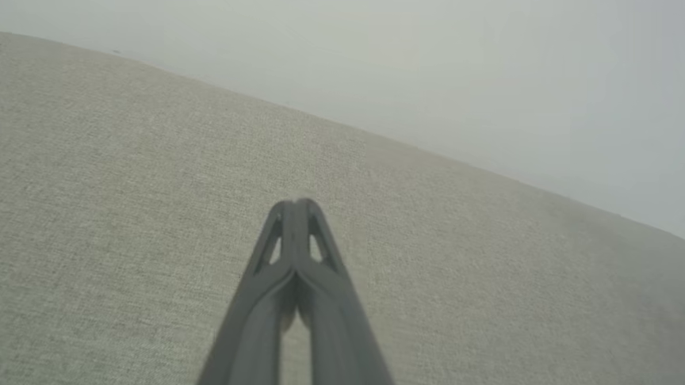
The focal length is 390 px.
Which of the two, the spot at (x=648, y=80) or the spot at (x=177, y=125), is further from the camera? Return JSON.
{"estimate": "spot at (x=648, y=80)"}
Estimate how far from the lens the spot at (x=62, y=16) is. (in centimetres) Return JSON.
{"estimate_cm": 53.7}
Who's farther from the camera here, the spot at (x=256, y=142) or the spot at (x=591, y=131)? Return JSON.
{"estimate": "spot at (x=591, y=131)"}
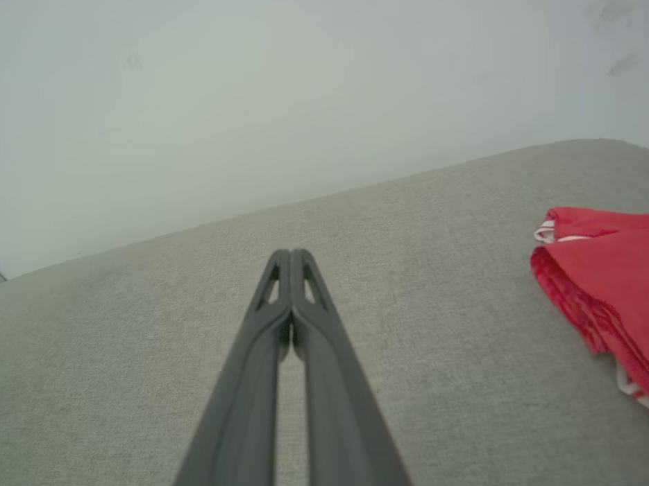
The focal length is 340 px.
Which of the two, the spot at (x=151, y=38) or the spot at (x=121, y=362), is further from the camera? Return JSON.
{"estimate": "spot at (x=151, y=38)"}
Estimate how far from the lens the spot at (x=280, y=81) is. (in centimetres) Return JSON.
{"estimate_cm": 55.5}
Who's farther from the camera here, the spot at (x=431, y=267) or the spot at (x=414, y=359)? Return JSON.
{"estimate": "spot at (x=431, y=267)"}
